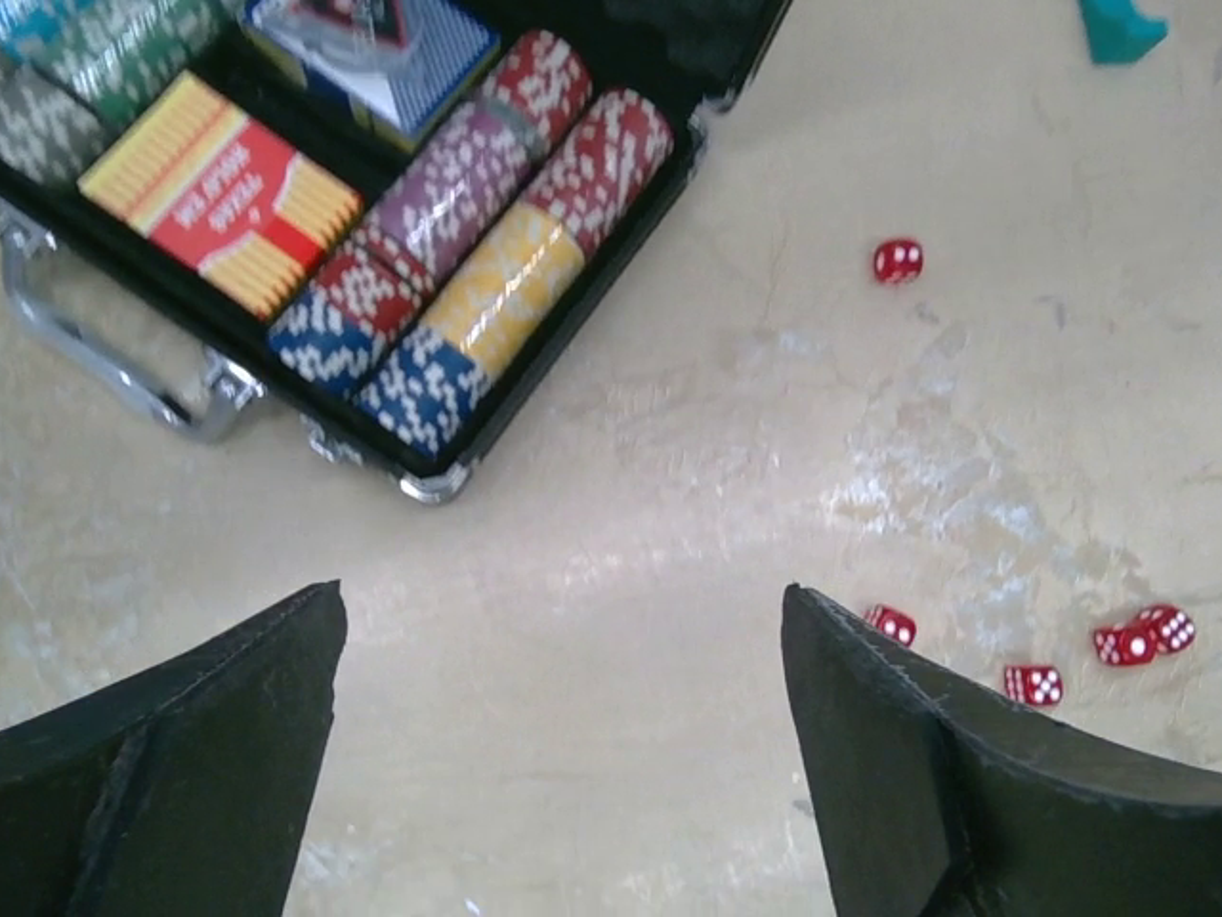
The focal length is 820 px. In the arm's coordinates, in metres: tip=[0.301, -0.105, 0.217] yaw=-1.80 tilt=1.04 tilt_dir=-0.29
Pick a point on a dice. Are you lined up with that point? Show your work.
Dice: at (1169, 625)
Going straight down, the gripper lands at: (529, 614)
Gap right in the image: about 0.290 m
Gap up in the image: about -0.004 m
Image right, in the arm's axes = (cos(yaw), sin(yaw)) = (cos(-1.80), sin(-1.80)) = (-0.227, -0.974)
Image up, in the arm's axes = (-sin(yaw), cos(yaw)) = (0.974, -0.227)
Move = gap right * image right + gap up * image up = 0.290 * (-0.227, -0.974) + (-0.004) * (0.974, -0.227) = (-0.070, -0.282) m
Target = tip + move = (0.301, -0.105) + (-0.070, -0.282) = (0.231, -0.387) m
Length of the move = sqrt((-0.070)^2 + (-0.282)^2) = 0.291 m
Lined up (within 0.02 m)? 0.291 >= 0.02, so no
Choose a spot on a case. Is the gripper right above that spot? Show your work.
Case: at (674, 48)
Going straight down, the gripper lands at: (529, 614)
Gap right in the image: about 0.056 m
Gap up in the image: about 0.240 m
Image right, in the arm's axes = (cos(yaw), sin(yaw)) = (cos(-1.80), sin(-1.80)) = (-0.227, -0.974)
Image up, in the arm's axes = (-sin(yaw), cos(yaw)) = (0.974, -0.227)
Move = gap right * image right + gap up * image up = 0.056 * (-0.227, -0.974) + 0.240 * (0.974, -0.227) = (0.221, -0.109) m
Target = tip + move = (0.301, -0.105) + (0.221, -0.109) = (0.522, -0.214) m
Length of the move = sqrt(0.221^2 + (-0.109)^2) = 0.246 m
Lined up (within 0.02 m)? 0.246 >= 0.02, so no
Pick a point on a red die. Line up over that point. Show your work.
Red die: at (900, 258)
Going straight down, the gripper lands at: (529, 614)
Gap right in the image: about 0.170 m
Gap up in the image: about 0.165 m
Image right, in the arm's axes = (cos(yaw), sin(yaw)) = (cos(-1.80), sin(-1.80)) = (-0.227, -0.974)
Image up, in the arm's axes = (-sin(yaw), cos(yaw)) = (0.974, -0.227)
Move = gap right * image right + gap up * image up = 0.170 * (-0.227, -0.974) + 0.165 * (0.974, -0.227) = (0.122, -0.203) m
Target = tip + move = (0.301, -0.105) + (0.122, -0.203) = (0.423, -0.308) m
Length of the move = sqrt(0.122^2 + (-0.203)^2) = 0.237 m
Already lined up (within 0.02 m)? 0.237 >= 0.02, so no
